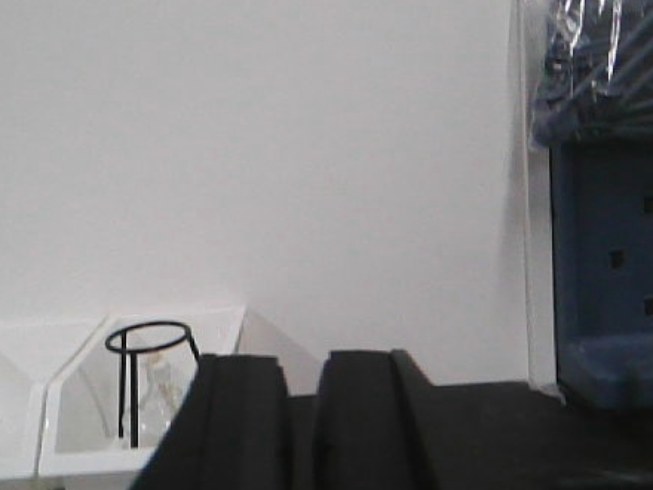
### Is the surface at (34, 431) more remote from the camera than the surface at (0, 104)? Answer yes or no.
No

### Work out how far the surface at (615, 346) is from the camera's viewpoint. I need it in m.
0.796

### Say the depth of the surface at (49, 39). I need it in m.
0.764

